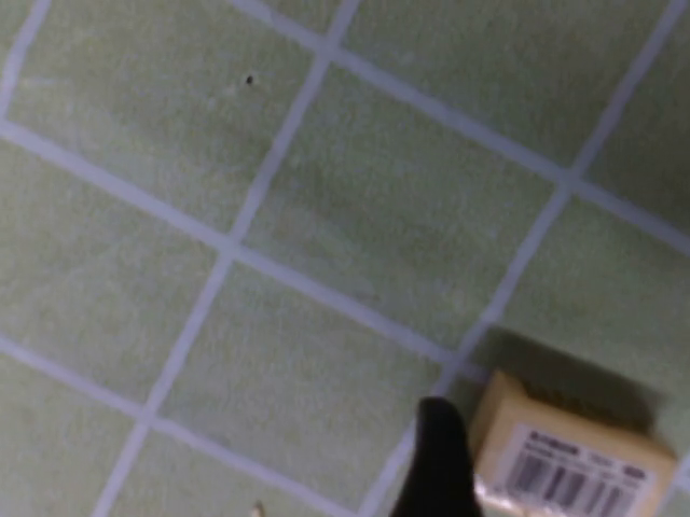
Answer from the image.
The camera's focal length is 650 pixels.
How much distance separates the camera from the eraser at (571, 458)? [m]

Maybe 0.14 meters.

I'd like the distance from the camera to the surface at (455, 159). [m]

About 0.13 meters from the camera.

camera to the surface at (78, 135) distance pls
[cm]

About 14 centimeters.

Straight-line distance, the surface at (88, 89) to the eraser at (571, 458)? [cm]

approx 12 centimeters

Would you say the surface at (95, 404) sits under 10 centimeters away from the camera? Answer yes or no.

no

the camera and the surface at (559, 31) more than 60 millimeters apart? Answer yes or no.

yes

